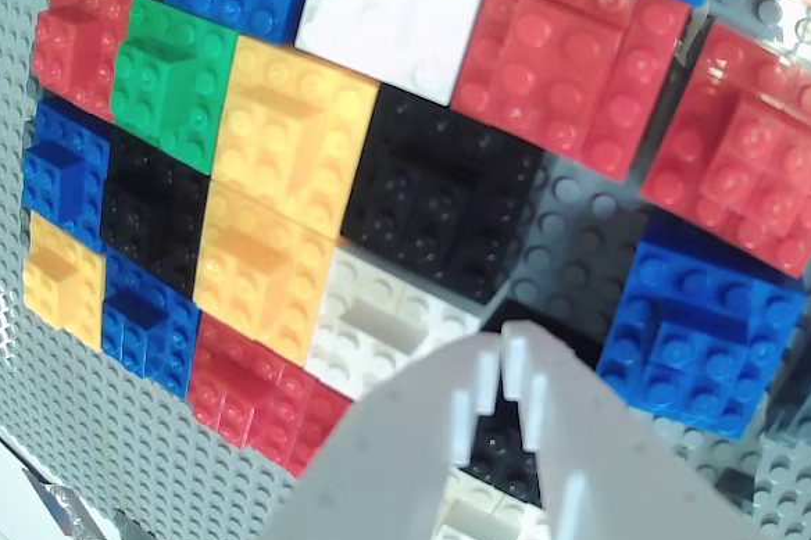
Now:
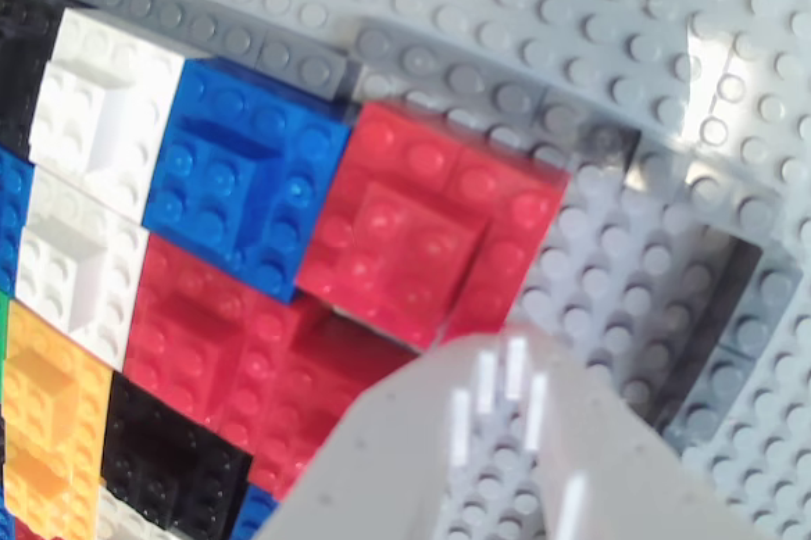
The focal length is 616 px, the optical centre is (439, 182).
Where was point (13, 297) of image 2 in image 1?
[242, 33]
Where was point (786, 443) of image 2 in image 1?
out of view
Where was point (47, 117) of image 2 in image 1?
out of view
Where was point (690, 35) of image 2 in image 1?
out of view
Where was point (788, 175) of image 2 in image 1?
out of view
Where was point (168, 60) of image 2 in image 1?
out of view
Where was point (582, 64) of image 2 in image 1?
out of view
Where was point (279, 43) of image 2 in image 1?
out of view
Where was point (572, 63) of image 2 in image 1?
out of view
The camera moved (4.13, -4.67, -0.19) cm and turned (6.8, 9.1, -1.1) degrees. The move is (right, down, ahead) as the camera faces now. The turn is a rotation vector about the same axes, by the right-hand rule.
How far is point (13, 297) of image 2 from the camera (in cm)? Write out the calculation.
Same point in image 1: (242, 33)
Lens distortion: too large to triangulate
Depth ~ 12.3 cm
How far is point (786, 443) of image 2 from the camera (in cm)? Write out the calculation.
Same point in image 1: out of view, so can't triangulate
Depth ~ 10.7 cm
